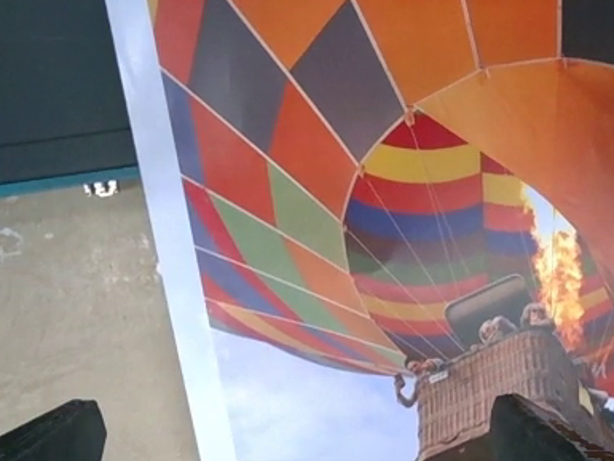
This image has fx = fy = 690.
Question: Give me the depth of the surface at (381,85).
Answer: 30.0 centimeters

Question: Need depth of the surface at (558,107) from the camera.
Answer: 30.8 centimeters

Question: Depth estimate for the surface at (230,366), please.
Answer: 31.7 centimeters

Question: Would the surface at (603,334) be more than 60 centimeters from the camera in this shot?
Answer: No

